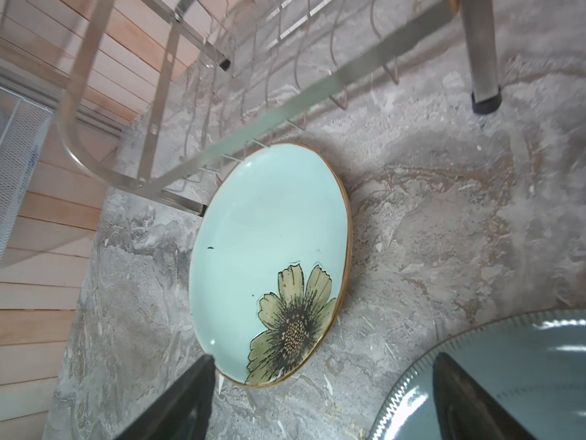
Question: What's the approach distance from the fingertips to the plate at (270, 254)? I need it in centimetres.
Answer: 14.6 cm

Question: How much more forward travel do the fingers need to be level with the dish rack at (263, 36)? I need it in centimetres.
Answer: 36.6 cm

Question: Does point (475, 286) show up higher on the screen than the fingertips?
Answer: Yes

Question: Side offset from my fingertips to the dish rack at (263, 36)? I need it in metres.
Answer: Left 0.091 m

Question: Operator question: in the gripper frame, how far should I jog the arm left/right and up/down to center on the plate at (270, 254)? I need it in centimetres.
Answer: Left 5.5 cm, down 4.7 cm

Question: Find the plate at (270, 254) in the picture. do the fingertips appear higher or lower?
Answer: Lower

